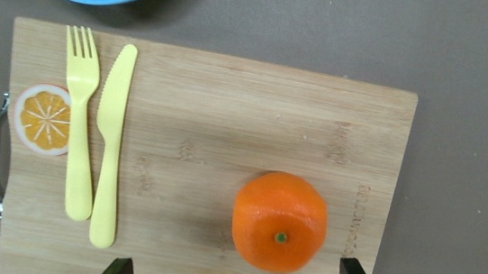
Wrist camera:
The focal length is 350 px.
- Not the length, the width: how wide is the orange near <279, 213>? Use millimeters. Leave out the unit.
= 70
